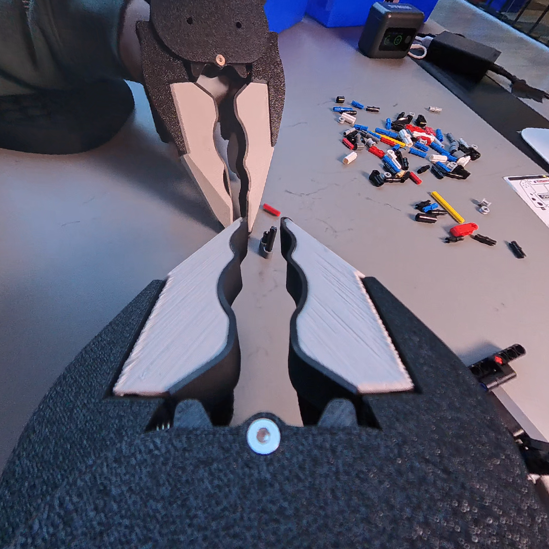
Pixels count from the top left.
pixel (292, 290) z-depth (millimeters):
111
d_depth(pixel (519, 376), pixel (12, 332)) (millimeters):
37
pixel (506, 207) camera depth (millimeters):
287
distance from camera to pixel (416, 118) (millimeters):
350
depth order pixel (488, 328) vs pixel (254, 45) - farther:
pixel (488, 328)
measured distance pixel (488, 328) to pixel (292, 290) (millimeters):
178
